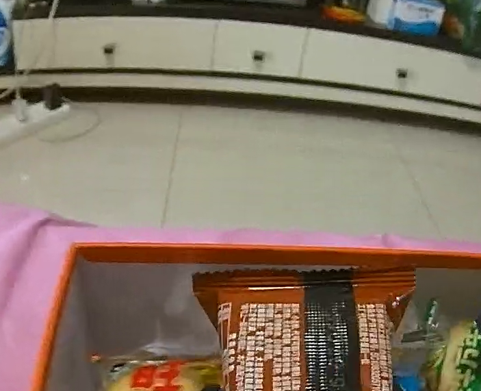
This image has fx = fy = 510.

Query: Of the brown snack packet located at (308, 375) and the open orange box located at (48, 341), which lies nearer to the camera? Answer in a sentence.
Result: The closer one is the brown snack packet.
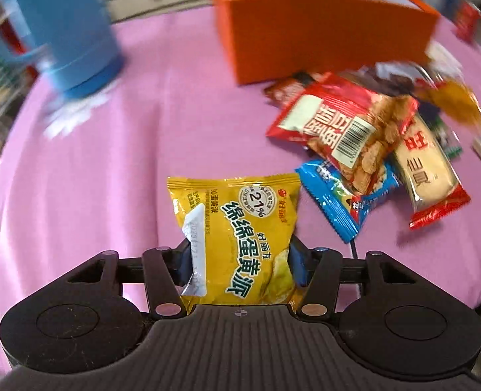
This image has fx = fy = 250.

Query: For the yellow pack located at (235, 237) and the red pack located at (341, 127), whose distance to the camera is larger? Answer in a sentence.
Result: It's the red pack.
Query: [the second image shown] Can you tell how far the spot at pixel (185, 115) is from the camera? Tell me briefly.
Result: Maybe 0.235 meters.
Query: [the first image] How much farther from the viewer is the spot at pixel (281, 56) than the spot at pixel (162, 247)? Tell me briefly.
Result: Estimated 1.133 meters.
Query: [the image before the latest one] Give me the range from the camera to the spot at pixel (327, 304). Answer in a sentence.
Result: The camera is 0.138 meters from the spot at pixel (327, 304).
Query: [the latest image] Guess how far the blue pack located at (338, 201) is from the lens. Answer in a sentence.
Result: That's 0.164 meters.
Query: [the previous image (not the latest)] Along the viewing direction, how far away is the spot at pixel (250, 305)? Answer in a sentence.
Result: The camera is 0.141 meters from the spot at pixel (250, 305).
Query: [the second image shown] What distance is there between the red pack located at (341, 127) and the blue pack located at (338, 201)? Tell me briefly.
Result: approx 0.051 meters
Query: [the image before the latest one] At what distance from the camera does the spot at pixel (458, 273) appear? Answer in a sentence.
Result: It's roughly 0.209 meters from the lens.
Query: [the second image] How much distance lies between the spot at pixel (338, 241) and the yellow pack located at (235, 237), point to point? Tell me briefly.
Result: approx 0.081 meters
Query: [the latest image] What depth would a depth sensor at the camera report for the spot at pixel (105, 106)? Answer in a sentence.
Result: The camera is 0.259 meters from the spot at pixel (105, 106).
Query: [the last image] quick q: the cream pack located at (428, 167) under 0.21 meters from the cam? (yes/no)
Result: yes
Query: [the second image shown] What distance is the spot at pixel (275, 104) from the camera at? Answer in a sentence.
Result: It's 0.232 meters away.
